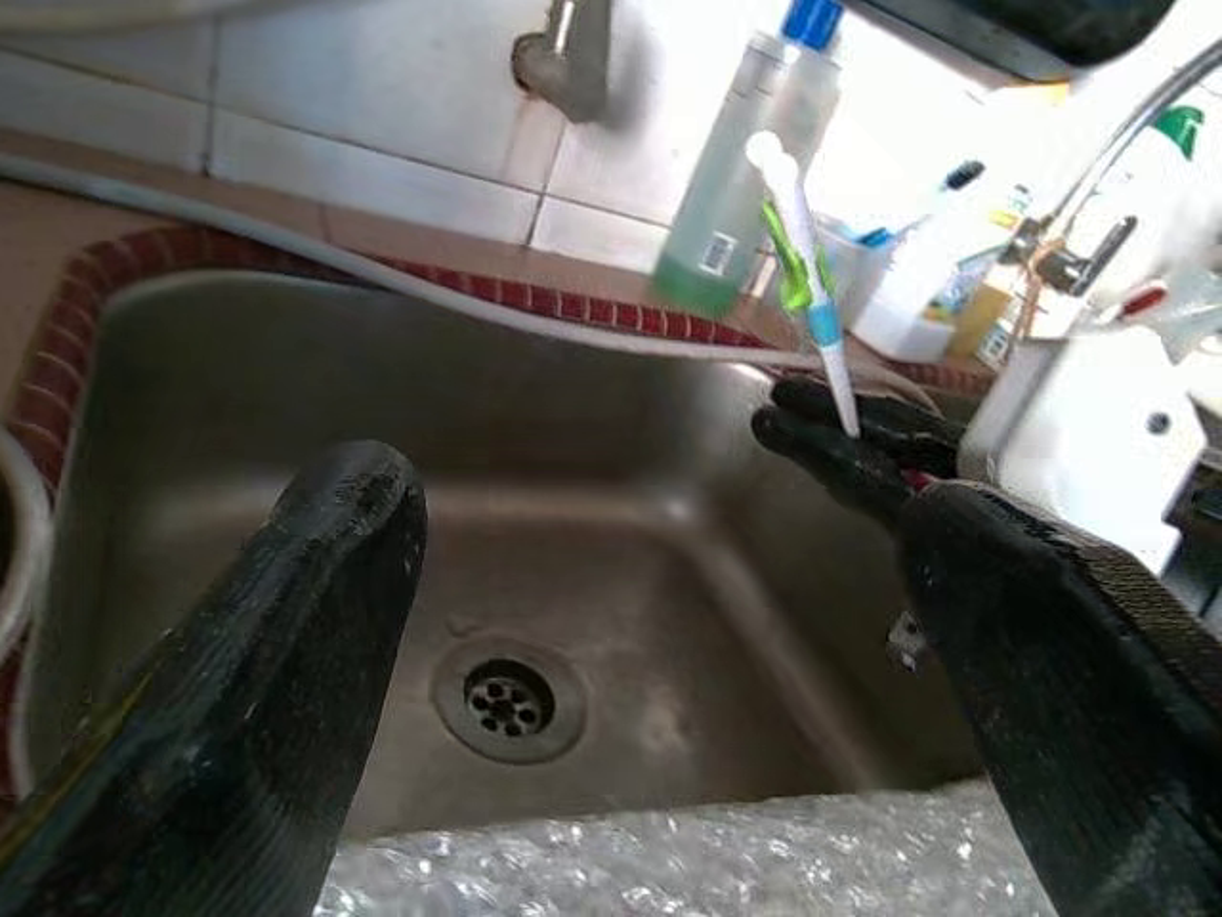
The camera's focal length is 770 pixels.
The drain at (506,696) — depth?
429 millimetres
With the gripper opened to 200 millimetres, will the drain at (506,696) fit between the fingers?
yes
